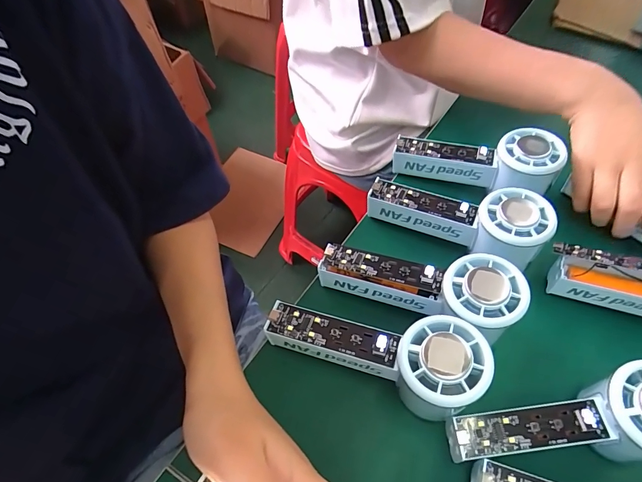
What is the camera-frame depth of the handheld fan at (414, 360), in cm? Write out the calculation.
Edge pixels: (278, 300), (477, 400)
True size across the view ≈ 15.5 cm
Size in the image = √((477 - 278)² + (400 - 300)²) = 223 px
Focal length ≈ 370 px
Depth = focal length × true size / size in the image = 370 × 15.5 / 223 = 25.7 cm
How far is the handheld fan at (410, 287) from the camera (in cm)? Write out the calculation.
Edge pixels: (327, 246), (526, 313)
True size across the view ≈ 15.7 cm
Size in the image = √((526 - 327)² + (313 - 246)²) = 210 px
Depth = focal length × true size / size in the image = 370 × 15.7 / 210 = 27.7 cm
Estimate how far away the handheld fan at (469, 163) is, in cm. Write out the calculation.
Edge pixels: (394, 150), (566, 163)
True size across the view ≈ 16.5 cm
Size in the image = √((566 - 394)² + (163 - 150)²) = 172 px
Depth = focal length × true size / size in the image = 370 × 16.5 / 172 = 35.5 cm
